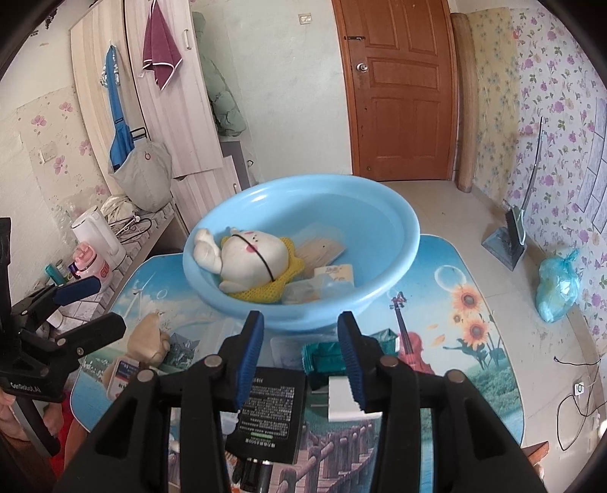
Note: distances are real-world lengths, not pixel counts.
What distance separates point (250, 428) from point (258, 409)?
0.019 meters

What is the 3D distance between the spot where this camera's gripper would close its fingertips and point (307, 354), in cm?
6.9

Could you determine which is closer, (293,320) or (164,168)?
(293,320)

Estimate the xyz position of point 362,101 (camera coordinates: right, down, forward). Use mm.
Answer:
(407, -1028, 1261)

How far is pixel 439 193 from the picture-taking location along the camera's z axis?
1.458m

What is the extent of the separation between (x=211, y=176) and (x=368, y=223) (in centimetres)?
93.7

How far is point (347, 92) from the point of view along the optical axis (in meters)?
1.227

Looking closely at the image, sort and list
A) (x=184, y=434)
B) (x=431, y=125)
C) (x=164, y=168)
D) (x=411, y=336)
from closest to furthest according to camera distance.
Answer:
(x=184, y=434) < (x=411, y=336) < (x=164, y=168) < (x=431, y=125)

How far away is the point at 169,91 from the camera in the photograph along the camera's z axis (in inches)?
25.15

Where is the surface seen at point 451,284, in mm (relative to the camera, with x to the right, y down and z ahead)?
(193, 37, 253)

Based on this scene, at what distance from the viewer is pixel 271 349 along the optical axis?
0.196m

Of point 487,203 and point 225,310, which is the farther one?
point 487,203

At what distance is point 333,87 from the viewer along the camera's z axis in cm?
120.9

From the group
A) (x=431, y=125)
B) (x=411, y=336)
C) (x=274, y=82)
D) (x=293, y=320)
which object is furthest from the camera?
(x=431, y=125)

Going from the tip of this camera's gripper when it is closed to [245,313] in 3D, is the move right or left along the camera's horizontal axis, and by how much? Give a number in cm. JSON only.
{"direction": "left", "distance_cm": 3.9}

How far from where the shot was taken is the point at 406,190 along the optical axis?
60.40 inches

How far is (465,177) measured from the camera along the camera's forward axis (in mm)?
1368

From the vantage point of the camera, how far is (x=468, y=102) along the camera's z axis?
1038 millimetres

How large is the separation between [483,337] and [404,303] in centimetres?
10.8

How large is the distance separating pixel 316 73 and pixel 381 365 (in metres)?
1.615

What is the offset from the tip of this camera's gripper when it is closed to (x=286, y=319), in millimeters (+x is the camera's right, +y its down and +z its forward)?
(-10, 5, 19)

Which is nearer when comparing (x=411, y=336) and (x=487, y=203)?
(x=411, y=336)

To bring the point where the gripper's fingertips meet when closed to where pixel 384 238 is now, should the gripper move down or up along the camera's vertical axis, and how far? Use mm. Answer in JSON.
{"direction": "up", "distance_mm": 57}

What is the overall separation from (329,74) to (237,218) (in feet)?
4.650

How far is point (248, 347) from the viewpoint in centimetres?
8.7

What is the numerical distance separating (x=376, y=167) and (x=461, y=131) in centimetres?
76.8

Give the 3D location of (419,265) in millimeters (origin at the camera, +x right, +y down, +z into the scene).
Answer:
(162, 13, 288)
